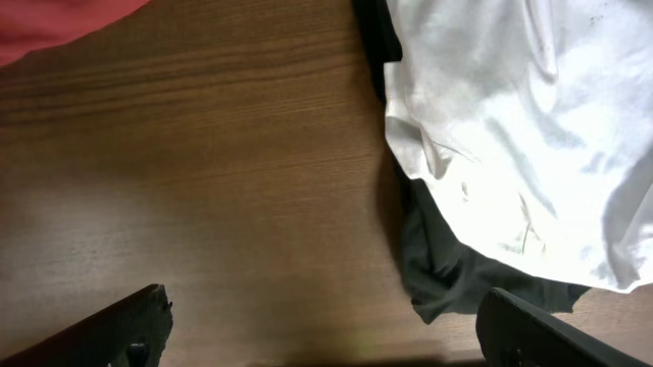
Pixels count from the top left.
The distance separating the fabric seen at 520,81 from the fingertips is 17.9 cm.
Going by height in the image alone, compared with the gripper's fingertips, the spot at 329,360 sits lower.
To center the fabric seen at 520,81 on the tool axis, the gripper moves 11.5 cm to the right and 4.5 cm up.
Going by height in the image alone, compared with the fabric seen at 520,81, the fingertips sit lower.
